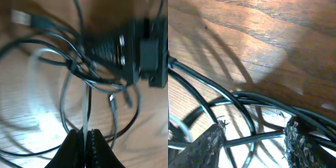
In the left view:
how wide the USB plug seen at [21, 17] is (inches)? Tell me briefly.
Approximately 0.6 inches.
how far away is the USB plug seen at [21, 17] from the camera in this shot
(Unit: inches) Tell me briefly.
Approximately 7.6 inches.
